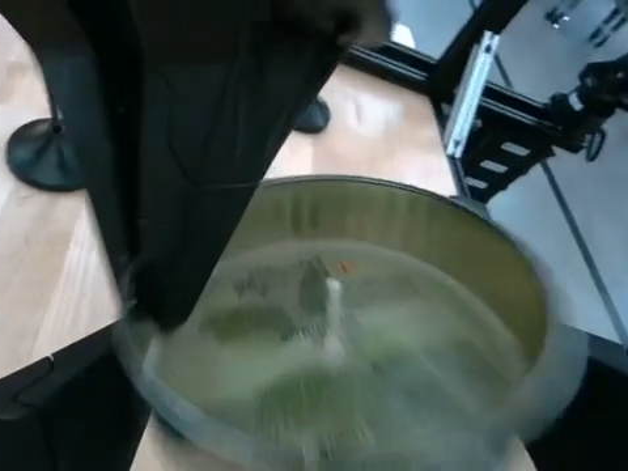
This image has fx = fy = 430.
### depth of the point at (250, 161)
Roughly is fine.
about 8 centimeters

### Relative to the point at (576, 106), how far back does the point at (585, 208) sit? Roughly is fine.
about 199 centimeters

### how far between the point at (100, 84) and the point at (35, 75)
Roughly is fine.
about 36 centimeters

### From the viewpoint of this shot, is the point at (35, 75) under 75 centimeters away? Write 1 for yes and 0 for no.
1

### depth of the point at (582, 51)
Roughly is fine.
about 417 centimeters

